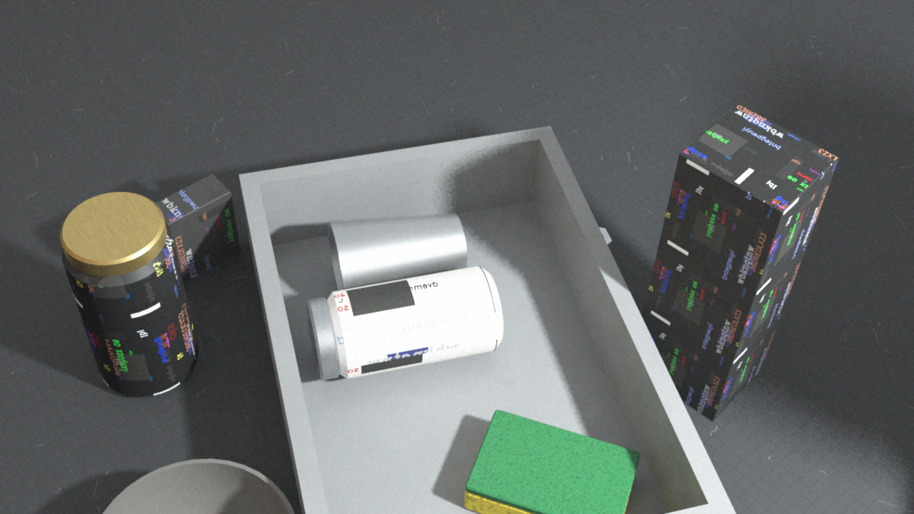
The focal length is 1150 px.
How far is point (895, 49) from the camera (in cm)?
117.1
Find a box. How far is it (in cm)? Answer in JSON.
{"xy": [732, 253], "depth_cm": 74.1}
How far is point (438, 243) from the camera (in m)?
0.892
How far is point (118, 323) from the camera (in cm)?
78.7
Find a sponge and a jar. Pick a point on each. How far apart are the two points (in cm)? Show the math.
Sponge: at (548, 471), depth ≈ 78.5 cm
Jar: at (129, 293), depth ≈ 76.7 cm
Difference in the image plane ≈ 30.6 cm
Depth difference = 78.5 − 76.7 = 1.8 cm
Total distance = √(difference in the image plane² + depth difference²) = √(30.6² + 1.8²) = 30.7 cm
